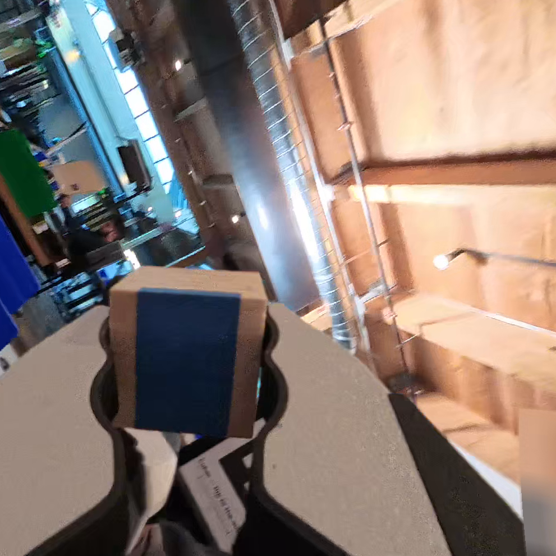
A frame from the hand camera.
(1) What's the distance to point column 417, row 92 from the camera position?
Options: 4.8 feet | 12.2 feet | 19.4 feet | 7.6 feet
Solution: 12.2 feet
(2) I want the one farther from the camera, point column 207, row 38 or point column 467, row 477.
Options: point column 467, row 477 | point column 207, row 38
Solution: point column 207, row 38
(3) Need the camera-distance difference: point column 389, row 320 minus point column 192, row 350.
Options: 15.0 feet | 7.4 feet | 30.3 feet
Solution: 15.0 feet
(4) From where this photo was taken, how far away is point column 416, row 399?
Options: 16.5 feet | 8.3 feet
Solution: 16.5 feet
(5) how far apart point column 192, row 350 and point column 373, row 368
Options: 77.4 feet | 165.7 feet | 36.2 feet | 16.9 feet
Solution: 16.9 feet
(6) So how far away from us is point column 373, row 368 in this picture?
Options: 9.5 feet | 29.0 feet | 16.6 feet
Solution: 16.6 feet
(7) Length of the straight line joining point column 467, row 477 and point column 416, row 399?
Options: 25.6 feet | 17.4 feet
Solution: 17.4 feet
